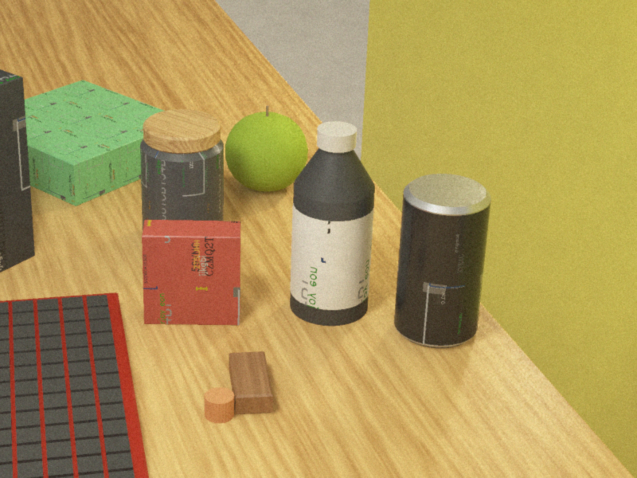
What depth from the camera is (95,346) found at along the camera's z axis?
3.295ft

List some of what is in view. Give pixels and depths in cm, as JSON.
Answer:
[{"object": "box", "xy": [84, 141], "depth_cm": 126.8}, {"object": "jar", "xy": [181, 166], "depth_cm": 112.3}]

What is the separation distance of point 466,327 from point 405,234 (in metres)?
0.089

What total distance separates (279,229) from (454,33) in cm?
65.9

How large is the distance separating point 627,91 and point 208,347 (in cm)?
59.0

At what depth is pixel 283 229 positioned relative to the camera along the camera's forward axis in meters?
1.218

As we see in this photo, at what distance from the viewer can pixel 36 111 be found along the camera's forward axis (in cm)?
132.9

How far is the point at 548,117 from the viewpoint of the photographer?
1.567 metres

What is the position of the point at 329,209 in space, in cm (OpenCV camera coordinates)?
(0.8, -2.3, 102.5)

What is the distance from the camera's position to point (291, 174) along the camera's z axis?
1258 mm

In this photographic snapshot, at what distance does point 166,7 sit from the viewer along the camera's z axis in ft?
5.785

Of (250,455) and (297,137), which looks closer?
(250,455)

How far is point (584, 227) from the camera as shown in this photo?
1.517 meters

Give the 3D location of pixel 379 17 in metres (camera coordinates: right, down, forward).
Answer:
(0.091, -0.331, 2.026)

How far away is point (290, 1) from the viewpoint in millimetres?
4008

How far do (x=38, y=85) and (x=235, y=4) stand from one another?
2.512 metres

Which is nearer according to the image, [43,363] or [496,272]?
[43,363]
